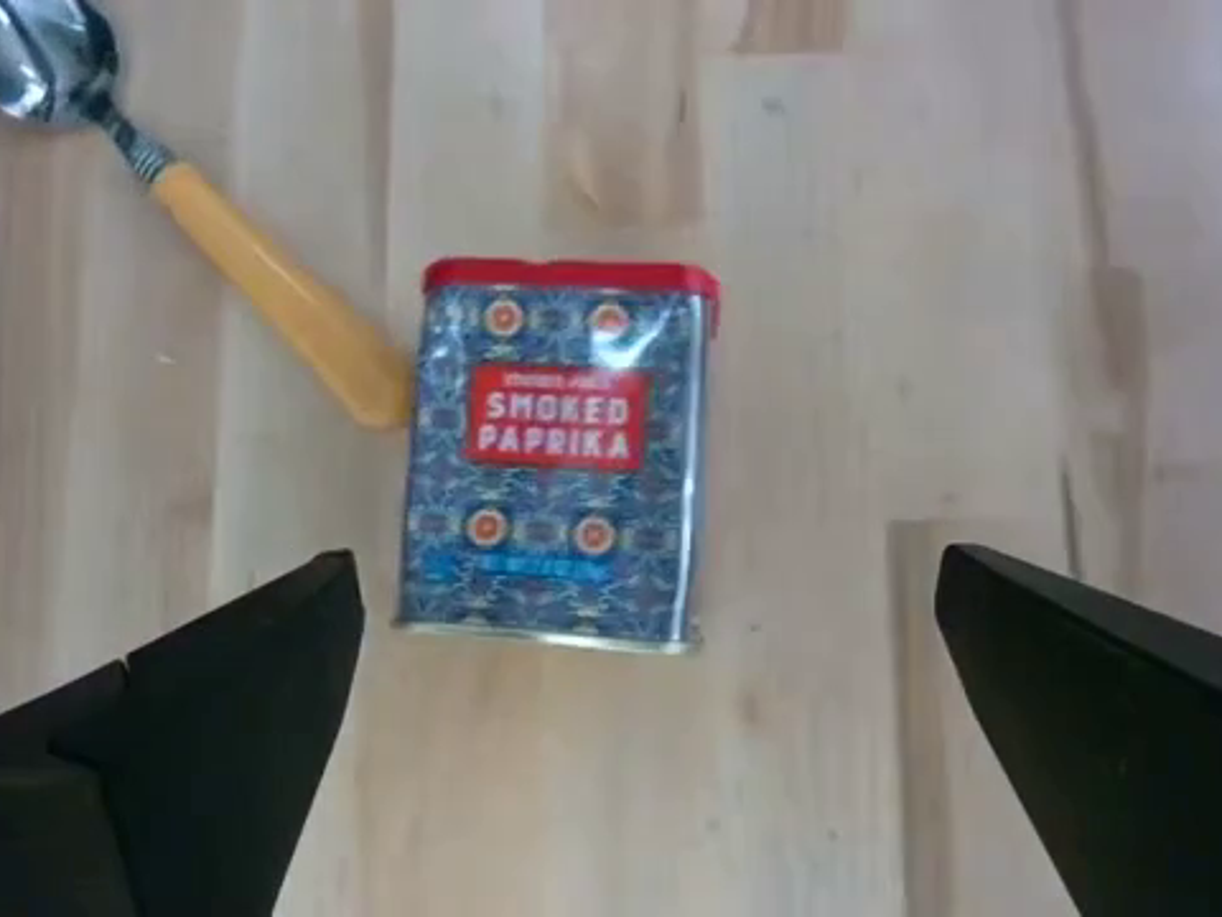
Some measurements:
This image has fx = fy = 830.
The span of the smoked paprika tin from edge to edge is 0.06 metres.
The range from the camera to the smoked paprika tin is 0.17 metres.
